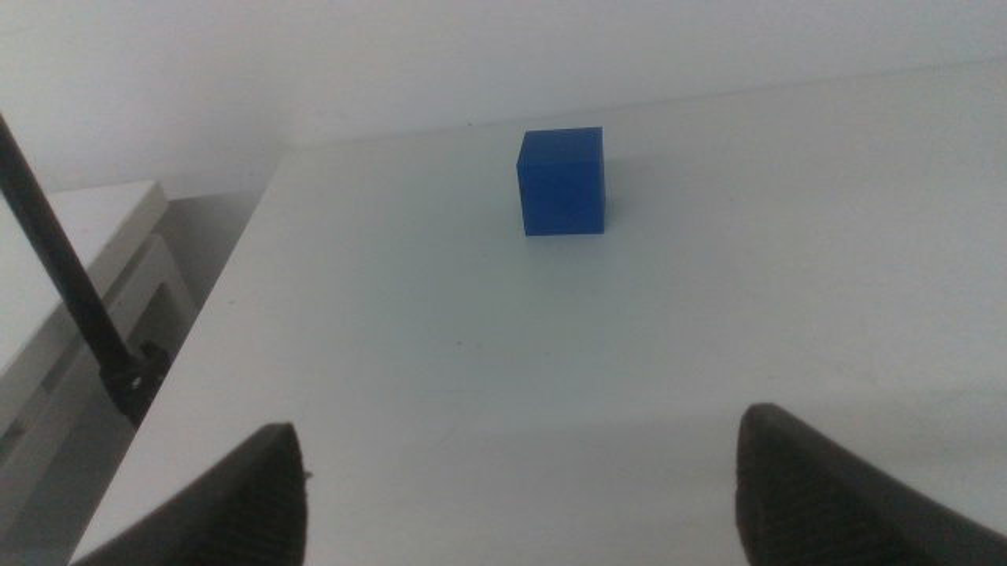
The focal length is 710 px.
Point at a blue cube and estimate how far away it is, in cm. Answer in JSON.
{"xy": [562, 180], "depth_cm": 40.9}
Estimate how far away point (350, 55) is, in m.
0.57
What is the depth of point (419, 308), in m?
0.39
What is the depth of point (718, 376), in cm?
32.1
